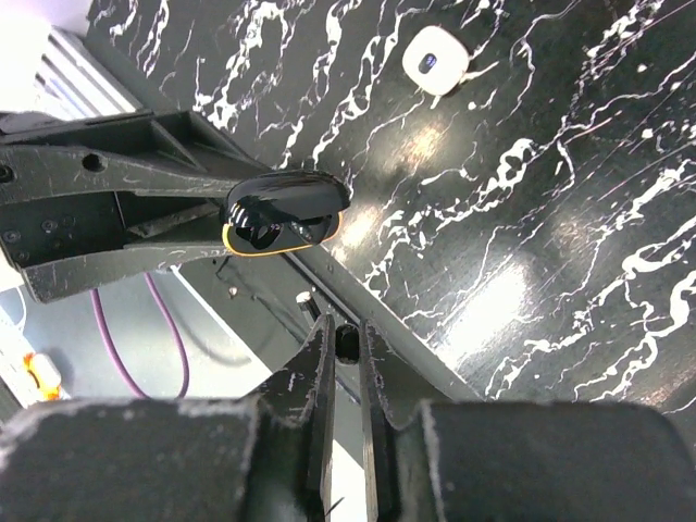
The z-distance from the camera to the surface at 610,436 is 3.1 centimeters.
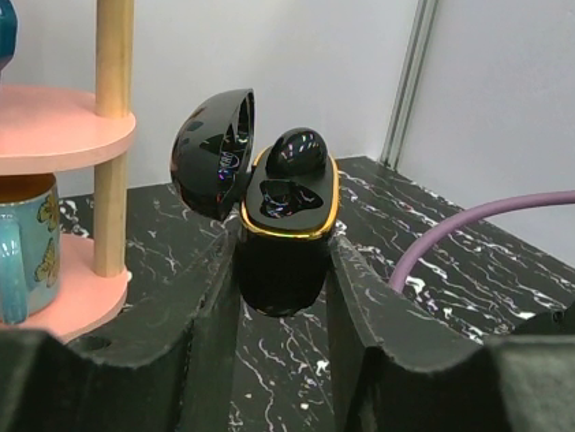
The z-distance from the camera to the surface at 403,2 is 92.9 centimeters.
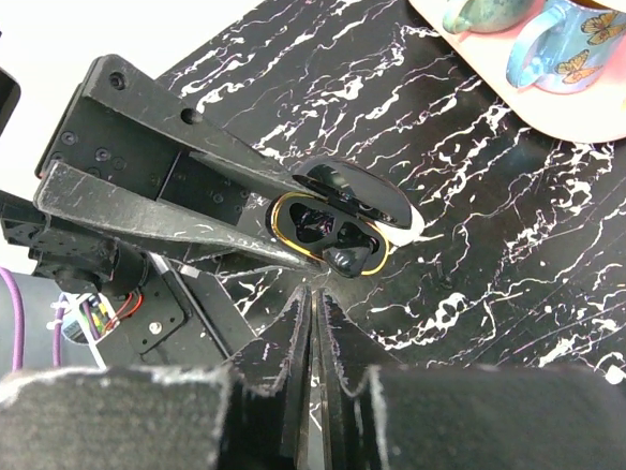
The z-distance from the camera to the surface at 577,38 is 40.1 centimeters.
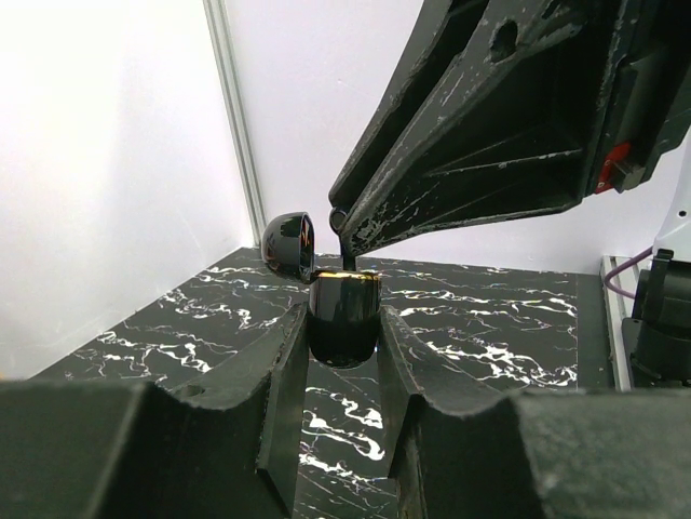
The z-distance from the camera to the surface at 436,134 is 11.7 centimeters.
